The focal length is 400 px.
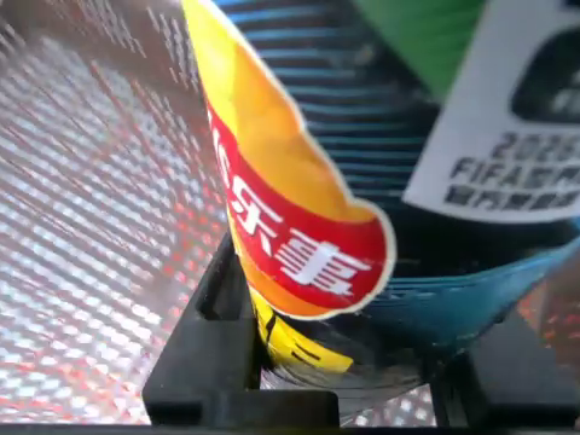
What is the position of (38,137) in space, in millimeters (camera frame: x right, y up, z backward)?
(-213, 68, -343)

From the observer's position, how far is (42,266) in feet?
1.03

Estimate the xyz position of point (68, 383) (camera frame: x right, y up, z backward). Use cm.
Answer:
(-16.0, -12.0, -29.1)

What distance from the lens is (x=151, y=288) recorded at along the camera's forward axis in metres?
0.31

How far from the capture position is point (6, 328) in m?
0.30

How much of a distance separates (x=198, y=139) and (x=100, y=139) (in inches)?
3.25

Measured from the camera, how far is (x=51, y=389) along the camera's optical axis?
29.0 cm

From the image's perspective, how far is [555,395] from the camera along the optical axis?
0.227ft

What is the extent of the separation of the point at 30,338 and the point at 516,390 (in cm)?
33.2

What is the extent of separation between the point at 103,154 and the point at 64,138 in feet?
0.12

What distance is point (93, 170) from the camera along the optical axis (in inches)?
13.27

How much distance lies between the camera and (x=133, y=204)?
1.083 ft

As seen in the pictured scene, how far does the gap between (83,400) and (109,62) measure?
0.916ft

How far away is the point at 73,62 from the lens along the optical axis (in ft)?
1.18

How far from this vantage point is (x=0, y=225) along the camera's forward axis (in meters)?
0.32

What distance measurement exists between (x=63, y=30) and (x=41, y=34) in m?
0.02

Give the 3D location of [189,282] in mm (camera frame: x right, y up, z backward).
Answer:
(-78, -50, -312)

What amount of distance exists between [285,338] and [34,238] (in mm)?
319
